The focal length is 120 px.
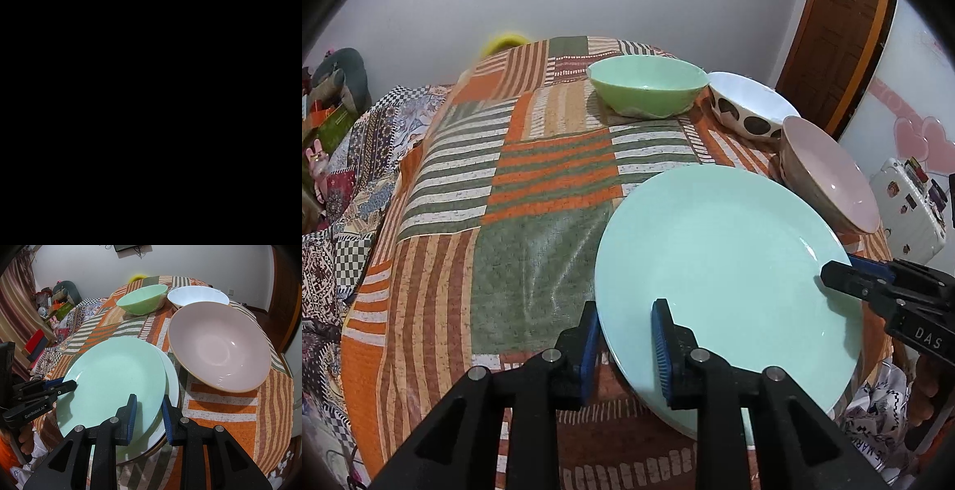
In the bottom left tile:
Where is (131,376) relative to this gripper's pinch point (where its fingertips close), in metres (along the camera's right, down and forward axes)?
(-0.021, -0.029, 0.017)

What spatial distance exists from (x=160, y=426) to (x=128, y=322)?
0.821 feet

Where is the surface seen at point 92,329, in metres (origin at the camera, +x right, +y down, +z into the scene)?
(-0.184, -0.136, 0.344)

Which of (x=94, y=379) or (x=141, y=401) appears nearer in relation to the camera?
(x=141, y=401)

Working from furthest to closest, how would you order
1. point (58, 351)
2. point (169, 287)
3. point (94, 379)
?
point (58, 351), point (169, 287), point (94, 379)

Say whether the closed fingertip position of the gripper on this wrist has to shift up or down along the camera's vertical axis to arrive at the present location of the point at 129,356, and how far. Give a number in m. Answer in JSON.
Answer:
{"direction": "up", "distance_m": 0.056}

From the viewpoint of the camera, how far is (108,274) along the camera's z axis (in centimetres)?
106.7

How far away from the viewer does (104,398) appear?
139mm

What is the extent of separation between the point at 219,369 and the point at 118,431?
0.155 meters

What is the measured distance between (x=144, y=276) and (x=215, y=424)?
5.175 feet

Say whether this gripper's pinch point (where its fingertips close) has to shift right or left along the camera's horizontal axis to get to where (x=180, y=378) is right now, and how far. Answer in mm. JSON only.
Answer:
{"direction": "right", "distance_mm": 45}

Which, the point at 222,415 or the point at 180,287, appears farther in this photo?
the point at 180,287

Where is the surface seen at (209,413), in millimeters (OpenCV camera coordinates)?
(80, 56, 128)

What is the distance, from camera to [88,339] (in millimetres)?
317

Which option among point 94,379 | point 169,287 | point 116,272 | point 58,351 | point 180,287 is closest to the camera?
point 94,379

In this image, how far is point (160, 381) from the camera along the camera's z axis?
0.403ft

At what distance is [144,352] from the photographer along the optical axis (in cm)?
15.0

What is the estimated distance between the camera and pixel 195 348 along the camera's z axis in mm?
175

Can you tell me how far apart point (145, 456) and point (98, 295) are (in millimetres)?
1838

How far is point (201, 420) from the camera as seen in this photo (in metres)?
0.126

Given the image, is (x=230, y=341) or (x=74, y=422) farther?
(x=230, y=341)

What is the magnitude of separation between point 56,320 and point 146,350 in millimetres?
1129

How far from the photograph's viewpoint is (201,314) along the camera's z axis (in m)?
0.166

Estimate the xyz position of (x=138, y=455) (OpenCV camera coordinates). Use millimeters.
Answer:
(-9, 86, 95)

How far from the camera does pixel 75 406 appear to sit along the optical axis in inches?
5.45

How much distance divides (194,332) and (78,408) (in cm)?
21.2

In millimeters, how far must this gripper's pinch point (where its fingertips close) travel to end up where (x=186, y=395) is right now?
53
